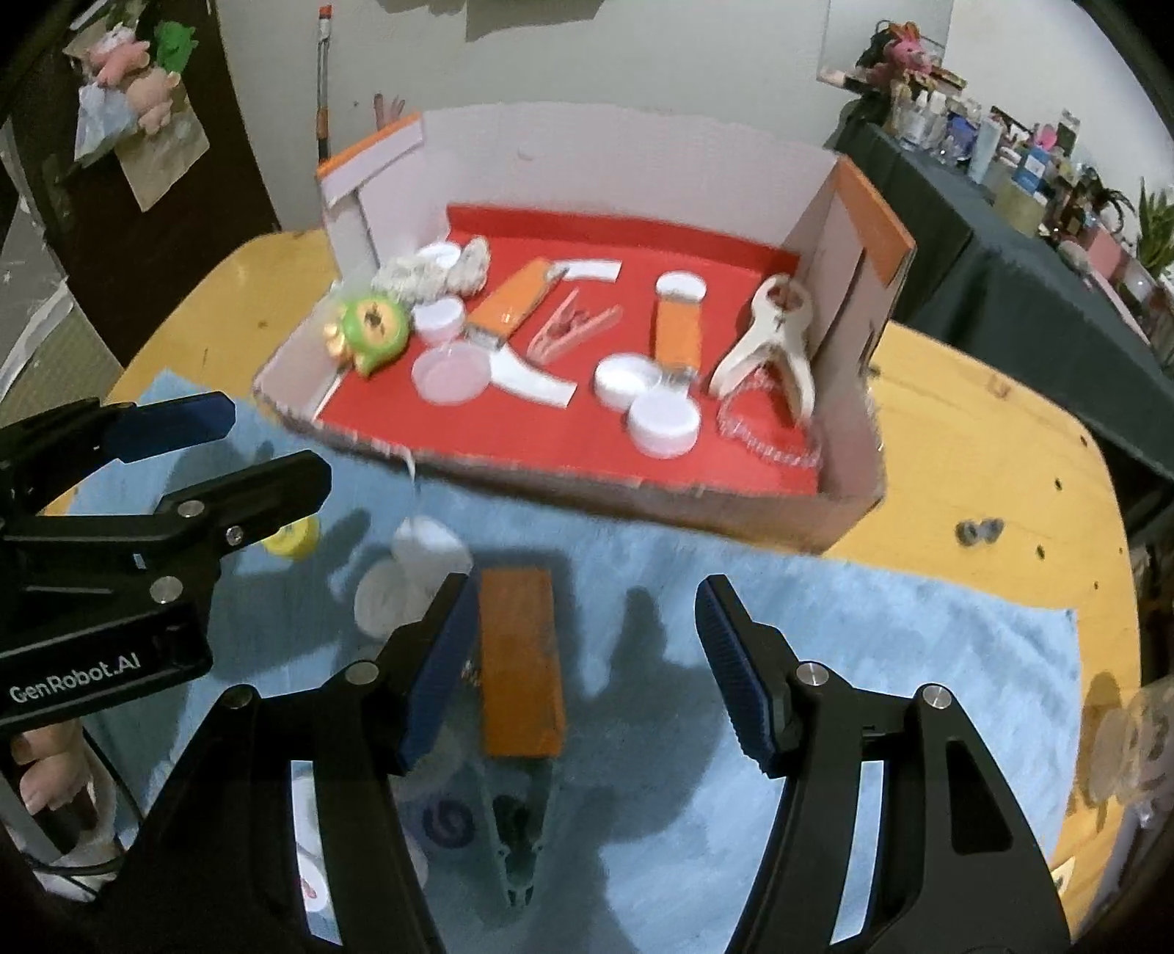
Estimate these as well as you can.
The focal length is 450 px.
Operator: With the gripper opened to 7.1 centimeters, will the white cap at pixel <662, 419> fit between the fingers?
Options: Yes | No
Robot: Yes
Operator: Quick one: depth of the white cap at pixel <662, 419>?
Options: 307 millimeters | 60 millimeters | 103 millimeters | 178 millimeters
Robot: 178 millimeters
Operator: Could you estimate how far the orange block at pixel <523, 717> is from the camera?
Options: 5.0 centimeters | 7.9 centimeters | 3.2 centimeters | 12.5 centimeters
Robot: 12.5 centimeters
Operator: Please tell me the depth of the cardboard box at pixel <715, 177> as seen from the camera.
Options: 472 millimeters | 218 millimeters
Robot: 218 millimeters
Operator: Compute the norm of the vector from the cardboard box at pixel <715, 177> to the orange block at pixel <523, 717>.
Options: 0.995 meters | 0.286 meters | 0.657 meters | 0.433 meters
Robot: 0.286 meters
